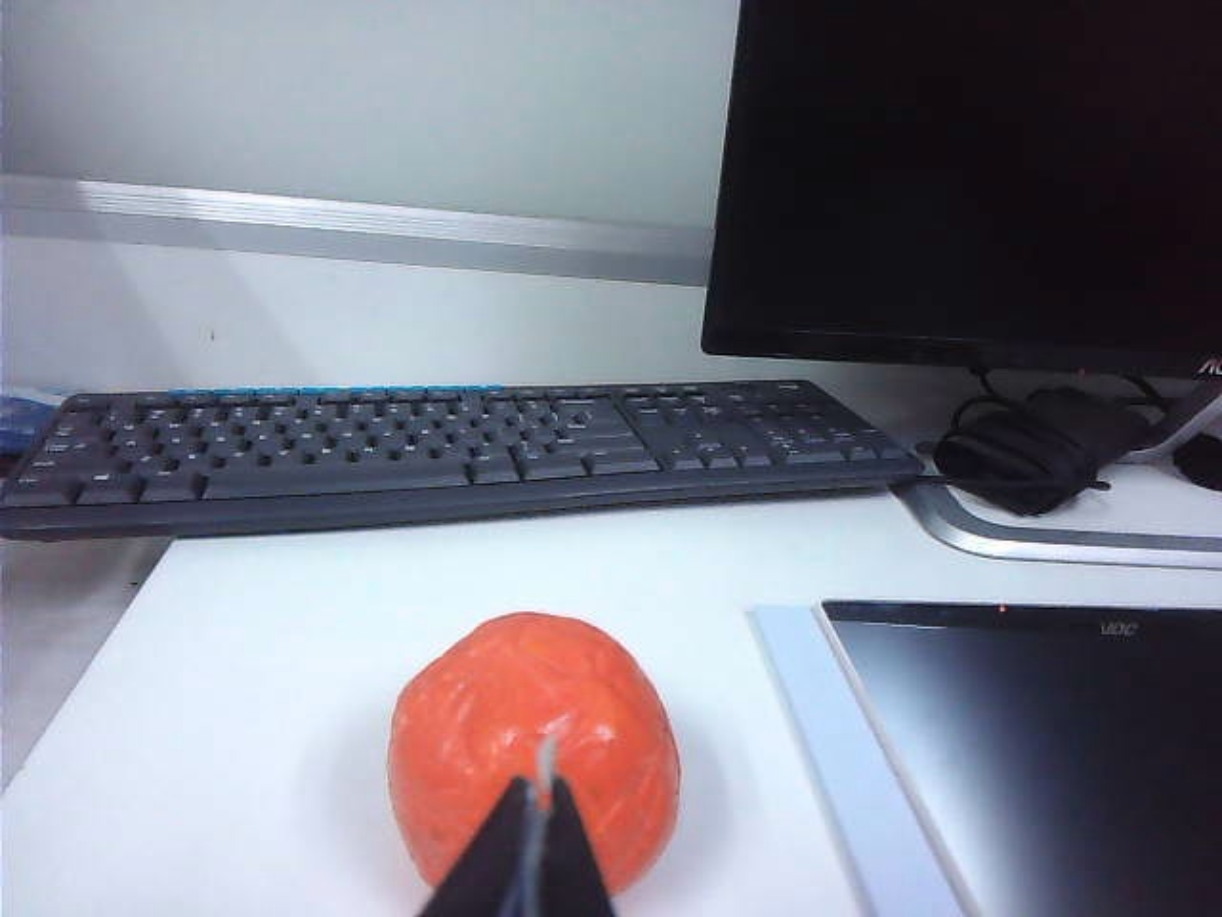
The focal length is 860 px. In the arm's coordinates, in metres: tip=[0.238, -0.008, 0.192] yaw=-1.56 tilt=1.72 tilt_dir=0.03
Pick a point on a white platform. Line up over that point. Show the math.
White platform: at (289, 709)
Spot straight below the gripper: below the image
Offset right in the image ≈ -0.092 m
Offset up in the image ≈ 0.163 m
Image right, in the arm's axes = (cos(yaw), sin(yaw)) = (cos(-1.56), sin(-1.56)) = (0.011, -1.000)
Image up, in the arm's axes = (-sin(yaw), cos(yaw)) = (1.000, 0.011)
Move = offset right × image right + offset up × image up = -0.092 × (0.011, -1.000) + 0.163 × (1.000, 0.011) = (0.162, 0.094) m
Goal = tip + move = (0.238, -0.008) + (0.162, 0.094) = (0.400, 0.086) m
Distance to move = √(0.162² + 0.094²) = 0.187 m
Lined up to begin with (within 0.02 m)? 0.187 ≥ 0.02, so no
